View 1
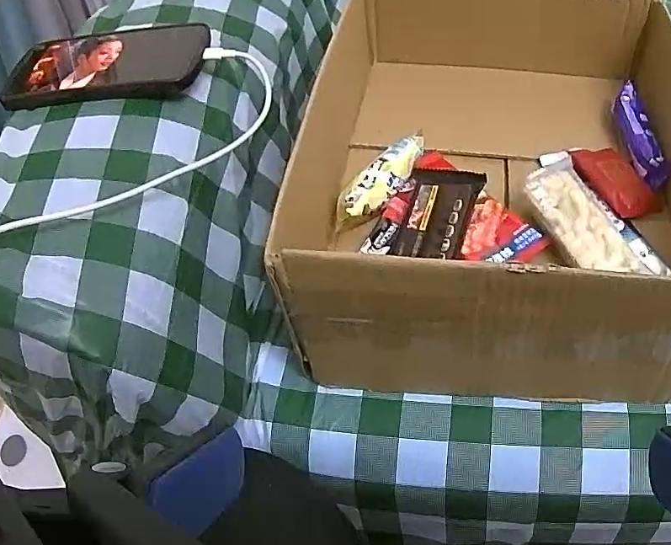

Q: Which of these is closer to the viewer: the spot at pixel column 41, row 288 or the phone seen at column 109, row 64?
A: spot at pixel column 41, row 288
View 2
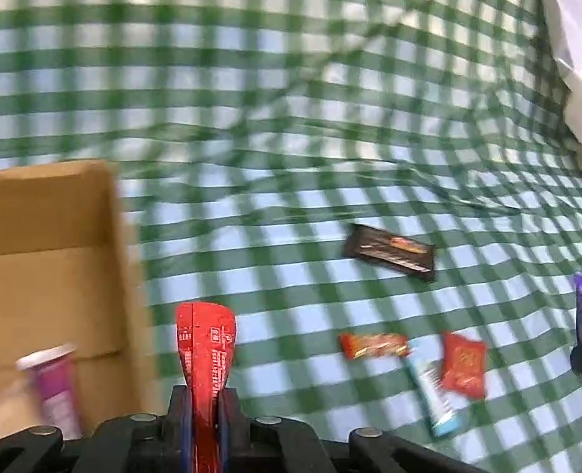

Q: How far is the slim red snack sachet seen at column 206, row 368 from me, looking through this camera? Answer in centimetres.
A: 14.3
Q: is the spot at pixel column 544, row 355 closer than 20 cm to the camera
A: no
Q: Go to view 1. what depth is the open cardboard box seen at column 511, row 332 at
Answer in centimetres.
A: 35.0
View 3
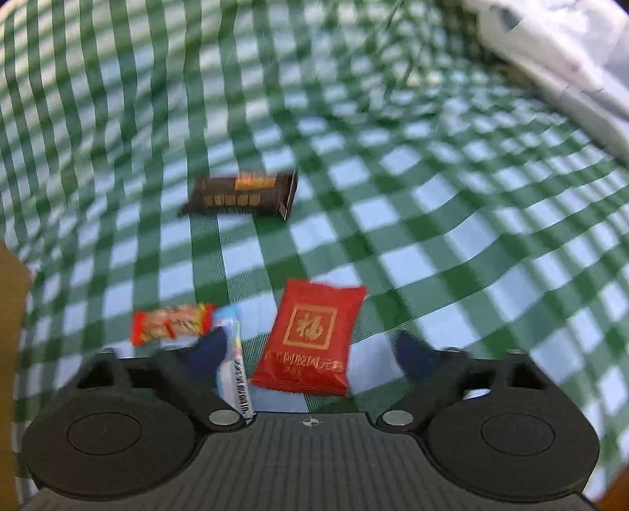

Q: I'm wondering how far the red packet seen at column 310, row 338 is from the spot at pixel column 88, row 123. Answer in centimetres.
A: 47.8
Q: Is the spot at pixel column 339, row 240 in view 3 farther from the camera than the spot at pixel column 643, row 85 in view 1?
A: no
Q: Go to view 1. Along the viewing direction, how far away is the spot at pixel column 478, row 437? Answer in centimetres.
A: 39.4
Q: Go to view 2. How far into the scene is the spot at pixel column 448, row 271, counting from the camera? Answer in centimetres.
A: 55.4
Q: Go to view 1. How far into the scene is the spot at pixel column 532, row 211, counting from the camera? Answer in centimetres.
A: 46.6
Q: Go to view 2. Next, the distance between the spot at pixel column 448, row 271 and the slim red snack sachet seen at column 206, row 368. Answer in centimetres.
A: 46.8
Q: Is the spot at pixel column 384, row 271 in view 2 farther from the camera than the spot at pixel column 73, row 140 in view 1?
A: yes
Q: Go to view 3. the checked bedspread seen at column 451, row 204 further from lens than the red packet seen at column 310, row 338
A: yes
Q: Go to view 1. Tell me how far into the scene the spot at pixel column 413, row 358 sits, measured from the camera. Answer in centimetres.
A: 38.4
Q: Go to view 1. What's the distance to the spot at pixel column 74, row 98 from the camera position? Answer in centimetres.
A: 40.5
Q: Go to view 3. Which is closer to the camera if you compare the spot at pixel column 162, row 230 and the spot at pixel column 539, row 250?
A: spot at pixel column 539, row 250
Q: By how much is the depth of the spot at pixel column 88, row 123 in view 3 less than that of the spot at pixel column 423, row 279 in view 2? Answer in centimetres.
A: 20.1
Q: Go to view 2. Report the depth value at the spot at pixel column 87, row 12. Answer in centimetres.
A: 49.0
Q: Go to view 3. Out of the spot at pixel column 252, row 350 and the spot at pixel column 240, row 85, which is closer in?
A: spot at pixel column 252, row 350
